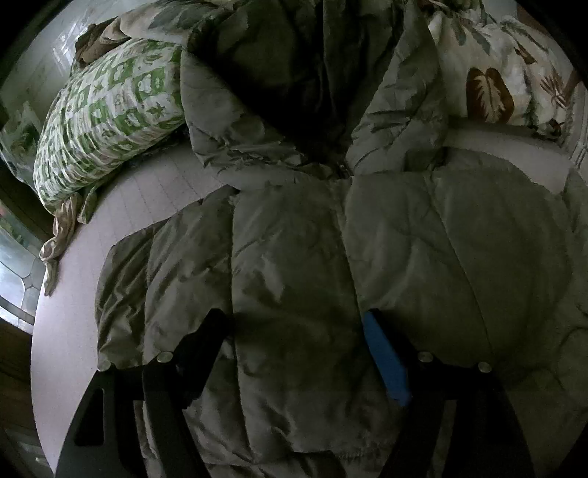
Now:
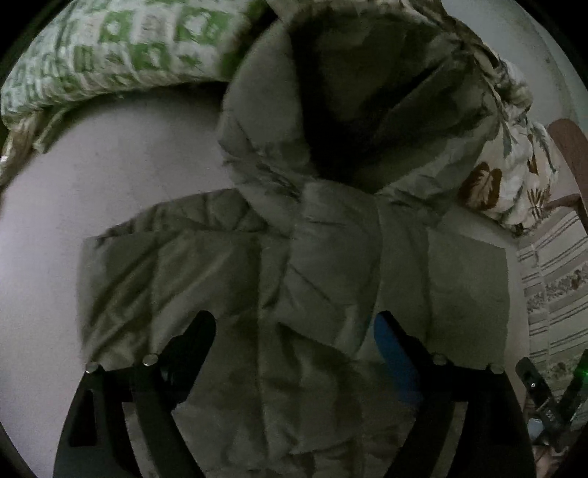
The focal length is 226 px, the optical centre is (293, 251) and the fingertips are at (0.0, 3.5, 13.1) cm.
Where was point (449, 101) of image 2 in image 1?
[363, 17]
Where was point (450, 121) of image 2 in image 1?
[382, 35]
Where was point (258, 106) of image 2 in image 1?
[202, 108]
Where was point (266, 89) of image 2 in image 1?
[200, 94]
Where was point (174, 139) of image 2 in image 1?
[181, 175]
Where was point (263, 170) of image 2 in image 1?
[234, 155]
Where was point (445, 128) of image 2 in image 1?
[385, 46]
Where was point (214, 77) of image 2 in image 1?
[178, 112]
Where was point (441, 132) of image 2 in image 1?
[387, 53]
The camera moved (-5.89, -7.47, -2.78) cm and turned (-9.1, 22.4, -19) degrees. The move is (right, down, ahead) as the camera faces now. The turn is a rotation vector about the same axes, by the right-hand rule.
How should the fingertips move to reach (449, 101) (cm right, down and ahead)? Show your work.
In image 1: (363, 17)
Lens distortion: too large to triangulate
Depth ≈ 15.8 cm
Right of the camera ≈ 16.9 cm
Down from the camera ≈ -16.2 cm
From the fingertips = (right, down, depth) - fingertips = (16.9, -16.2, 15.8) - (0.0, 3.5, 13.1) = (16.9, -19.7, 2.7) cm
Between the fingers? no
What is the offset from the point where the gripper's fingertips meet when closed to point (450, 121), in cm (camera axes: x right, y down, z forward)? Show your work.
In image 1: (382, 35)
Lens distortion: too large to triangulate
Depth ≈ 17.6 cm
Right of the camera ≈ 17.6 cm
Down from the camera ≈ -14.6 cm
From the fingertips = (right, down, depth) - fingertips = (17.6, -14.6, 17.6) - (0.0, 3.5, 13.1) = (17.6, -18.1, 4.5) cm
Between the fingers? no
